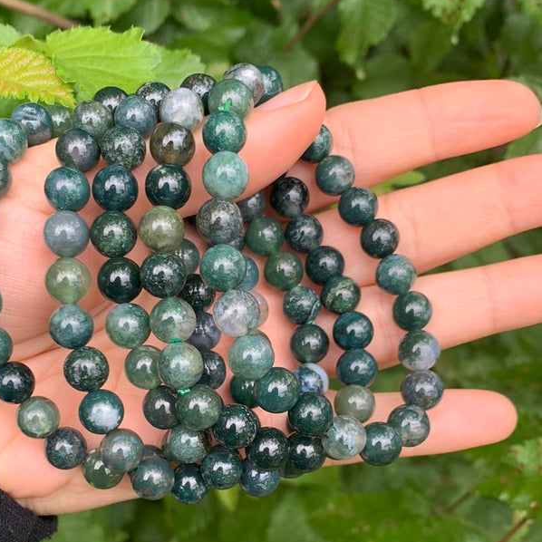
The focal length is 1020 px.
The distance of the dark green bead at pixel 85,369 from the serrated leaf at pixel 102,58 is about 6 centimetres.
Relative to the camera, the mottled green bead at pixel 68,280 sits at a depth of 18 centimetres.
